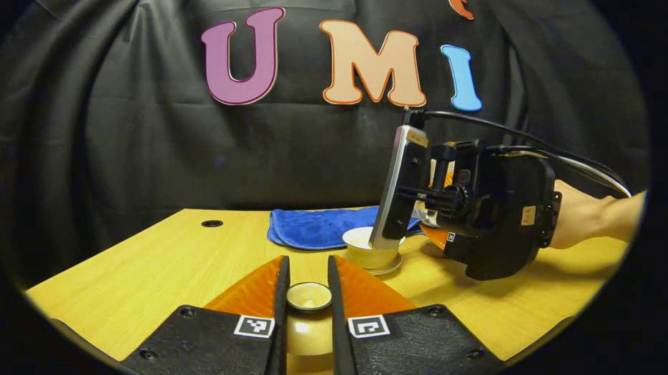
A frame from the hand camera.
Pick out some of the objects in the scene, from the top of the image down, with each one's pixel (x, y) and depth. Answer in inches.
1. orange letter M: [352, 51]; 23.5 in
2. purple letter U: [227, 90]; 23.1 in
3. blue letter I: [465, 98]; 25.6 in
4. blue towel: [314, 230]; 15.9 in

